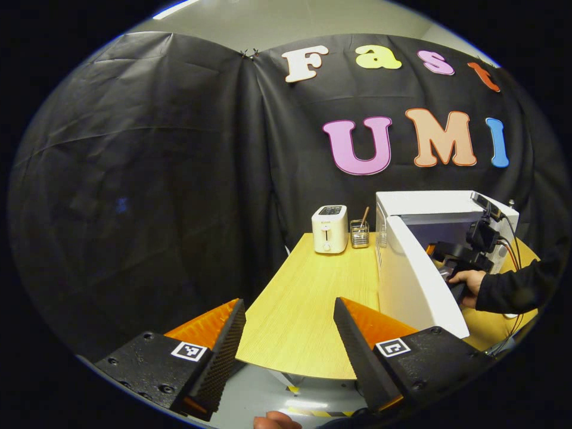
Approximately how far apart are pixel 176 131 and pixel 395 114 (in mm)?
892

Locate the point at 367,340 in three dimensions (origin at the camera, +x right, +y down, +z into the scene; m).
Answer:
(0.044, 0.077, 0.074)

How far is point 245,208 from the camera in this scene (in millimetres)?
834

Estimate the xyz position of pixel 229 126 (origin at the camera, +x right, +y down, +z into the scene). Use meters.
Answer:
(-0.228, -0.402, 0.667)

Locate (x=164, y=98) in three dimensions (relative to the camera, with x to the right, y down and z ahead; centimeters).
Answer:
(-38.6, -42.5, 40.2)

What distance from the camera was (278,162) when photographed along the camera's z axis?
92.2 cm

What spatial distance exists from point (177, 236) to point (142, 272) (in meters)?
0.165

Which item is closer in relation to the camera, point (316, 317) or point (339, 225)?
point (316, 317)

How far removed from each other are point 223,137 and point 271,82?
0.539m

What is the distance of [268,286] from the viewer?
53.8cm

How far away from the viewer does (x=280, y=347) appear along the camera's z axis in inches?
12.16

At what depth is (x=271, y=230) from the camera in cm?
98.9

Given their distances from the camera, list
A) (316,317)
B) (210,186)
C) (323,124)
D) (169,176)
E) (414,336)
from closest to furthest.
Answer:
1. (414,336)
2. (316,317)
3. (169,176)
4. (210,186)
5. (323,124)

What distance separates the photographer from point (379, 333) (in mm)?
78

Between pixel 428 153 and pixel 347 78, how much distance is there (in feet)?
1.847

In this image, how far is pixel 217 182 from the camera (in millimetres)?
631

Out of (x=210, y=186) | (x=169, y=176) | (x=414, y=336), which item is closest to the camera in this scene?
(x=414, y=336)

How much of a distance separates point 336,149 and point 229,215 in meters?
0.588

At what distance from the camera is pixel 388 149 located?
28.65 inches

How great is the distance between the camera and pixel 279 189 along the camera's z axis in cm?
96.3

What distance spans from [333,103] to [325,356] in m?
1.060

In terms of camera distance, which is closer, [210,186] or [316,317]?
[316,317]

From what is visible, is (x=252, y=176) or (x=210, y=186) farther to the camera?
(x=252, y=176)
